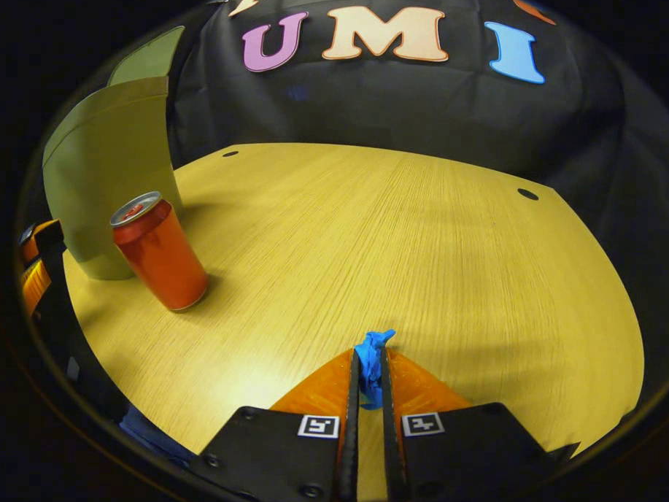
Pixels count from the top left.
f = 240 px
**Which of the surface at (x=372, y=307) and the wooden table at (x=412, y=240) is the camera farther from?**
the wooden table at (x=412, y=240)

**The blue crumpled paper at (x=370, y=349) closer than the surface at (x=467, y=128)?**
yes

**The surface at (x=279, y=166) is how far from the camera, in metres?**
0.470 metres

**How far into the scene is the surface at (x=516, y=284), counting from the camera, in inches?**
7.2 inches

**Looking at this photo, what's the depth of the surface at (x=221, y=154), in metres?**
0.651 metres

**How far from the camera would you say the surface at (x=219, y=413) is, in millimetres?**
108 millimetres

